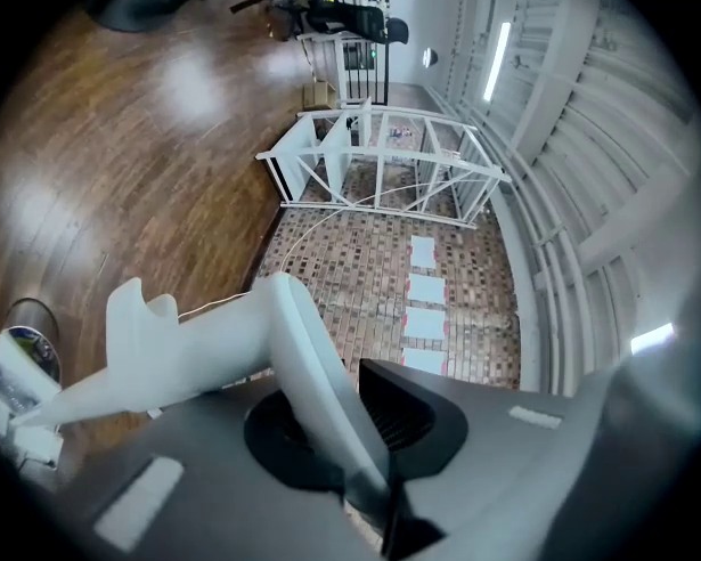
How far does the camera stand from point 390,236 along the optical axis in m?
1.451

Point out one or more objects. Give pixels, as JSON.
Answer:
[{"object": "trash can", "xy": [31, 331]}, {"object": "dustpan", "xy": [16, 397]}]

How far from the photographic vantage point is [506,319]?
3.628 ft

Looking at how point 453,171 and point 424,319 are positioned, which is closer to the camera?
point 424,319

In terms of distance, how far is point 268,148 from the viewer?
1.242m

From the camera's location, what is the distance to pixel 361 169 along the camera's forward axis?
1.874 m

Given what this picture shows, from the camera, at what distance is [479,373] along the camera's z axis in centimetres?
97.9

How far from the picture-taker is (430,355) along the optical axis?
1065 millimetres

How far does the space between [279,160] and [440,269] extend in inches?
63.62

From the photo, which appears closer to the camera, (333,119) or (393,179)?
(393,179)

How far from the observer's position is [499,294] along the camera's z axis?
119.1cm

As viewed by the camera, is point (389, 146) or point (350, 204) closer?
point (350, 204)

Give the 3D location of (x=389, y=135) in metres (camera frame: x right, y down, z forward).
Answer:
(0.376, -1.398, 1.345)

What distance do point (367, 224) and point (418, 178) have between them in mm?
903

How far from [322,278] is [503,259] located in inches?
65.80

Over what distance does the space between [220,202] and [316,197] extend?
97.3 centimetres

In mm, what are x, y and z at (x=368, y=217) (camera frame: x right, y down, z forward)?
(171, -592, 1550)

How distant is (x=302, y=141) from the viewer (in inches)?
57.33
